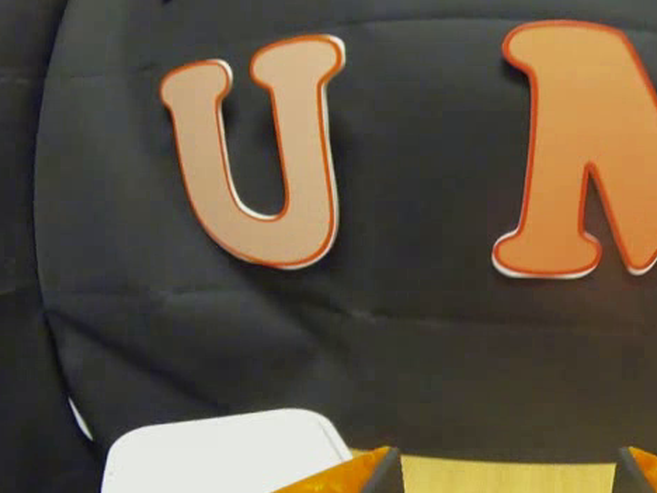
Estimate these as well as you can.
Q: If you measured straight from the spot at (563, 260) to the spot at (376, 367) with a ruler, what would you get in cm? Just the number.
A: 28.7
Q: What's the z-distance of the spot at (420, 350) from the camera in cm? Just the number.
A: 53.6
Q: What's the as-the-crow-flies distance from the spot at (612, 14) to the spot at (640, 332) in cm? Just the number.
A: 41.6
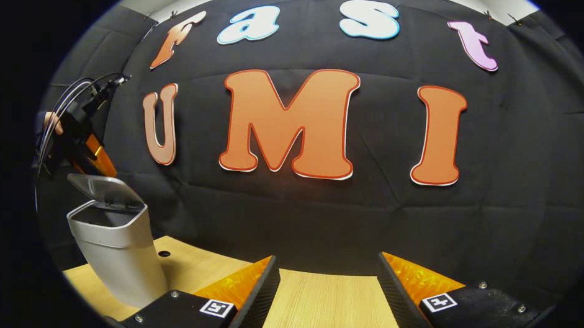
Q: If you measured straight from the table located at (319, 321) to the spot at (404, 86) with a ruler, what would you get in cm? Just the number.
A: 68.3
Q: What's the z-distance of the table located at (319, 321) from the camera in cm? Just the number.
A: 31.7
Q: What's the as-the-crow-flies distance from the spot at (439, 108) to the spot at (295, 90) in cm? Just the number.
A: 37.4
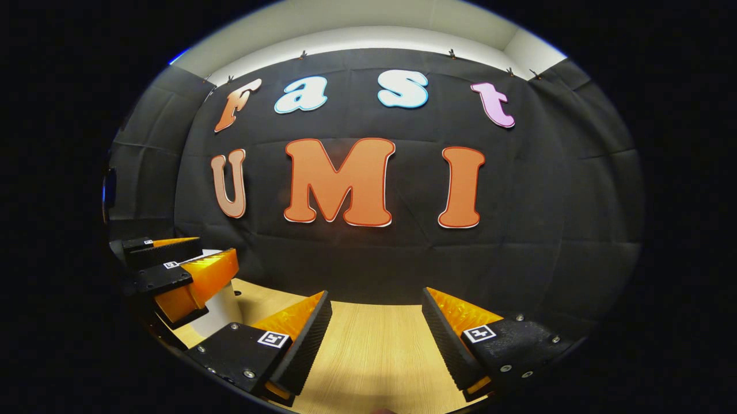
Q: If you measured straight from the spot at (465, 290) to the spot at (517, 179) with a ruler, what would you get in cm? Just the number.
A: 50.7
Q: What's the z-distance of the spot at (480, 266) from the camera in cm? Just the number.
A: 54.6
Q: What's the as-the-crow-flies distance from the spot at (381, 151) to the spot at (244, 145) in cm? Just the number.
A: 55.6
